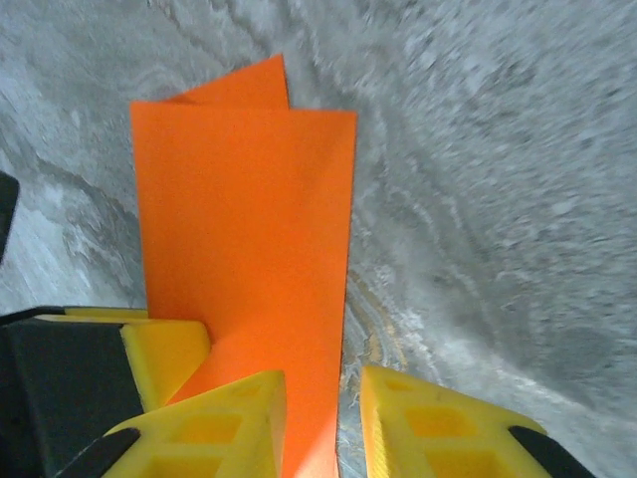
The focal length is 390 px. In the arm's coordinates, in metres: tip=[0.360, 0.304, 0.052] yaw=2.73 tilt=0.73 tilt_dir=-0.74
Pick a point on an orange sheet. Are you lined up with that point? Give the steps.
Orange sheet: pixel (249, 218)
Spot straight below the gripper: (393, 336)
Error right in the image ~ -0.058 m
Error up in the image ~ 0.031 m
Image right, in the arm's axes = (cos(yaw), sin(yaw)) = (cos(2.73), sin(2.73)) = (-0.916, 0.400)
Image up, in the arm's axes = (-sin(yaw), cos(yaw)) = (-0.400, -0.916)
Move = error right * image right + error up * image up = -0.058 * (-0.916, 0.400) + 0.031 * (-0.400, -0.916) = (0.041, -0.052) m
Goal = tip + move = (0.360, 0.304) + (0.041, -0.052) = (0.401, 0.252) m
Distance to move = sqrt(0.041**2 + (-0.052)**2) = 0.066 m
Lined up (within 0.02 m)? 0.066 >= 0.02, so no
